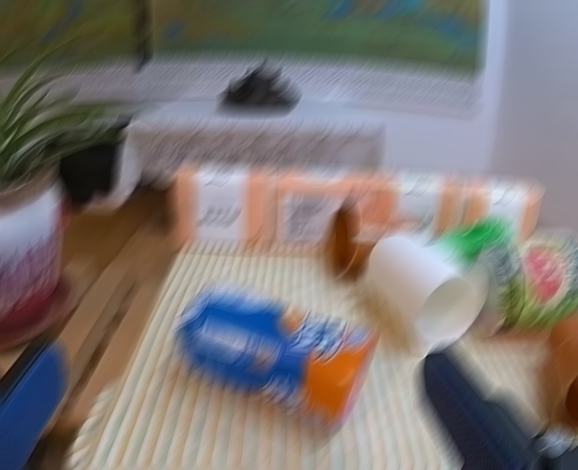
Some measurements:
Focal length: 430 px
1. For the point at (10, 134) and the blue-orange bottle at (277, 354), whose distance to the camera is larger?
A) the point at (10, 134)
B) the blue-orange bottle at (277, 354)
A)
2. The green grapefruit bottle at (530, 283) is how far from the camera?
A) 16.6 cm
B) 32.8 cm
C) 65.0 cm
B)
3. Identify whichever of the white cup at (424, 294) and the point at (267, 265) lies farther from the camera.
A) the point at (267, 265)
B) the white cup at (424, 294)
A)
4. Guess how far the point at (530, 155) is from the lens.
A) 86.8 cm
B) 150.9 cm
B)
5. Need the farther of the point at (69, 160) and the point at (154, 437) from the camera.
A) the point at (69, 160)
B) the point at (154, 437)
A)
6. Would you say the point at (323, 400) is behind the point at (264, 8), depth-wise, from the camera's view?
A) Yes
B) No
B)
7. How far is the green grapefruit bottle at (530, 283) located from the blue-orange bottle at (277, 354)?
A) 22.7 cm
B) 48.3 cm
A)
